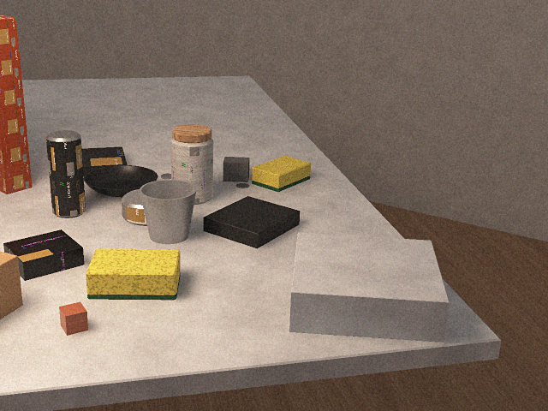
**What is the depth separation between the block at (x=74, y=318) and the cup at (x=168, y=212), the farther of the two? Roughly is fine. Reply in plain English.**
Just about 22 cm.

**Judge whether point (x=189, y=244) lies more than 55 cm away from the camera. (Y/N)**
Y.

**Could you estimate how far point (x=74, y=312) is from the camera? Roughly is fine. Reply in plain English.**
Looks like 88 cm.

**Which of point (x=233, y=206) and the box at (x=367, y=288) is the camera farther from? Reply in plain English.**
The more distant is point (x=233, y=206).

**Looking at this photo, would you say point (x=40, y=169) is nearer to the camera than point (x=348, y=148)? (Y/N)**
Y.

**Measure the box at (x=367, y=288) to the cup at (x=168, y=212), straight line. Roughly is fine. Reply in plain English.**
approx 34 cm

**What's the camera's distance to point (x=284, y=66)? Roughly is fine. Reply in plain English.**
Somewhere near 355 cm.

